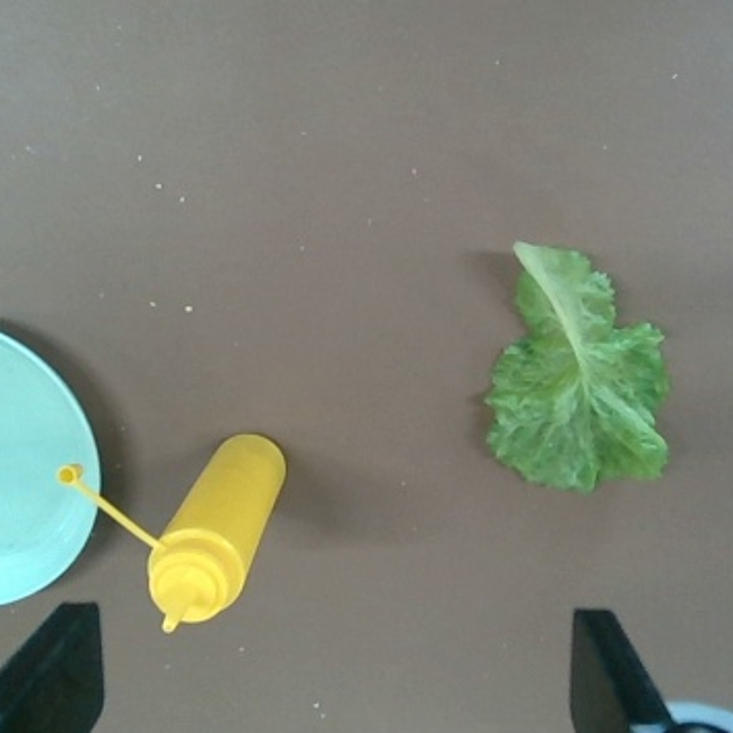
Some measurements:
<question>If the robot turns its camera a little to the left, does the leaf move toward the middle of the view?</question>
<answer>no</answer>
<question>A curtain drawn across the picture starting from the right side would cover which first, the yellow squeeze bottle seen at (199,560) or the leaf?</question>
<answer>the leaf</answer>
